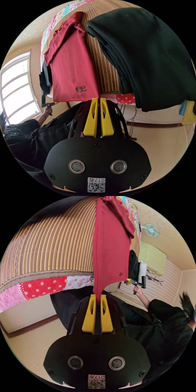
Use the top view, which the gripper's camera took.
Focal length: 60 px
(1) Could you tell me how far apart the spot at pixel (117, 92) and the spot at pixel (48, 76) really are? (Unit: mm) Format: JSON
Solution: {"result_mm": 652}
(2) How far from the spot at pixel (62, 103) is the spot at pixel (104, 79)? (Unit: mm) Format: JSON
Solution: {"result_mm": 1898}
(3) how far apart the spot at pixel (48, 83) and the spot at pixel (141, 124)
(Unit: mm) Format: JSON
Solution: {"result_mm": 1585}
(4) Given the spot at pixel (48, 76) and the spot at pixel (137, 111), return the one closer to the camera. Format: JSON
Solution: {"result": "spot at pixel (48, 76)"}
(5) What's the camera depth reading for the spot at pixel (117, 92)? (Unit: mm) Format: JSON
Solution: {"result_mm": 200}
